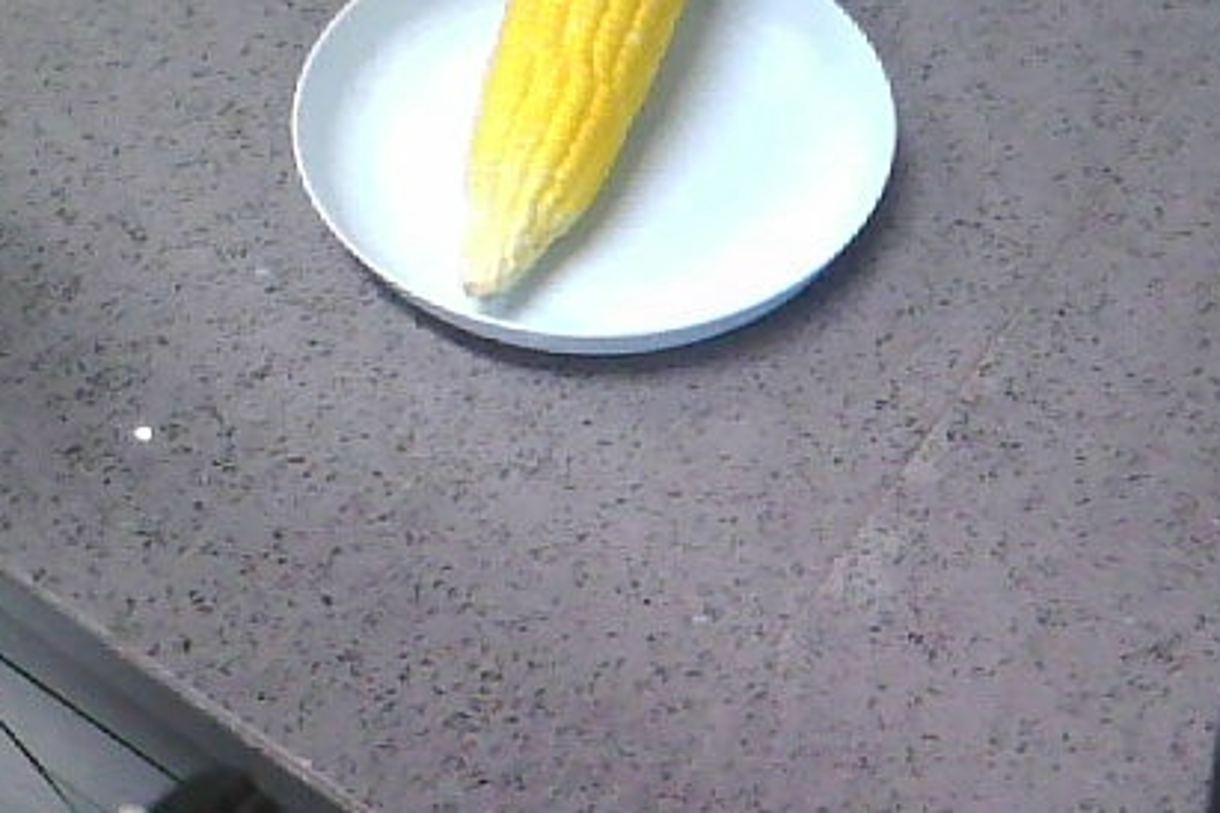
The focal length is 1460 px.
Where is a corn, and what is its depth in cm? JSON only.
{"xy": [595, 25], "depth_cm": 42.8}
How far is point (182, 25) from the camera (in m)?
0.490
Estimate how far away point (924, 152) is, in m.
0.475
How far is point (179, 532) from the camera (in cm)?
37.9
